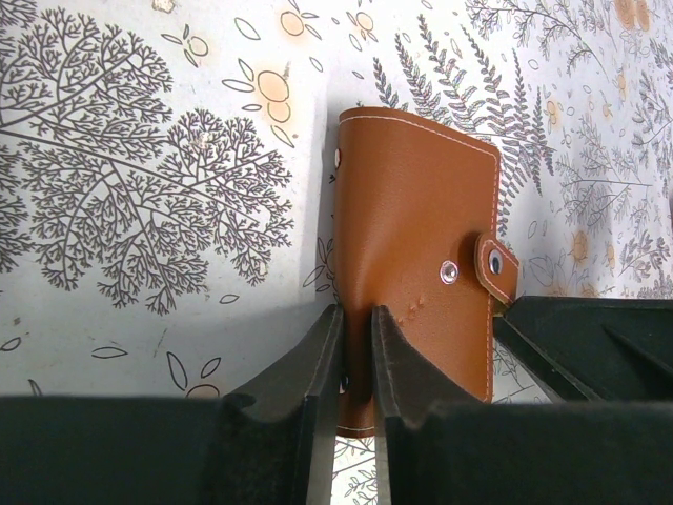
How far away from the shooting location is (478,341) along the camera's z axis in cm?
17.1

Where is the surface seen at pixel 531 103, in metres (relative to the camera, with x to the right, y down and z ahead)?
(0.106, -0.081, 0.240)

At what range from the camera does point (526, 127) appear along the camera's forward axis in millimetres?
235

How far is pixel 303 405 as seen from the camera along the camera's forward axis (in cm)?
7.2

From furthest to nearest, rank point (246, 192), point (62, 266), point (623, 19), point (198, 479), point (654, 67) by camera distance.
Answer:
point (654, 67) → point (623, 19) → point (246, 192) → point (62, 266) → point (198, 479)

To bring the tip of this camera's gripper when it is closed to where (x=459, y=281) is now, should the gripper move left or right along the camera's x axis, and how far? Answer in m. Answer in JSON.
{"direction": "right", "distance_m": 0.039}

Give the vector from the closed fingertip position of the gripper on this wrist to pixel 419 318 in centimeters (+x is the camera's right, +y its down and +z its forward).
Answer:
(2.2, 0.3, 0.8)

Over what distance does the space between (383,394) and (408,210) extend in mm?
85

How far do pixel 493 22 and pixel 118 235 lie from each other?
0.20 m

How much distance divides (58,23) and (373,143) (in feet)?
0.29

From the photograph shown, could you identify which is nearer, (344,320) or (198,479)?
(198,479)

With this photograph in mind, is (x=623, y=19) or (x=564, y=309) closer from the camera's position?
(x=564, y=309)

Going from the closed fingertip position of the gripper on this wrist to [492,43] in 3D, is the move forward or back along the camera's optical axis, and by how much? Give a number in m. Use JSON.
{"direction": "forward", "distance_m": 0.071}

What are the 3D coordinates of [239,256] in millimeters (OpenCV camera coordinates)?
(-28, 1, 135)

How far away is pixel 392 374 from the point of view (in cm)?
8.8

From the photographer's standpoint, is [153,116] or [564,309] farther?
[564,309]

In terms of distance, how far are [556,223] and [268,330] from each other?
18.8 cm

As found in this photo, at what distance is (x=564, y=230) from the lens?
255 mm

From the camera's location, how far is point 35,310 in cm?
10.5

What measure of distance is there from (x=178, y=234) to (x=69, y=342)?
0.119 ft

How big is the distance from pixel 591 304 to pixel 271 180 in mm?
129

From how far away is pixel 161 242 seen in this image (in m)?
0.12

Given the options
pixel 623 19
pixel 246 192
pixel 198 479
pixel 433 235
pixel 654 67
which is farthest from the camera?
pixel 654 67

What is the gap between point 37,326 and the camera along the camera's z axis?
105 mm

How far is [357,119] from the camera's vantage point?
14.7cm

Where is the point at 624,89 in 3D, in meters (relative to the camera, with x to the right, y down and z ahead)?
(0.214, -0.121, 0.322)

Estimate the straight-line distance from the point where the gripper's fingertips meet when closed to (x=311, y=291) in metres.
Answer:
0.02
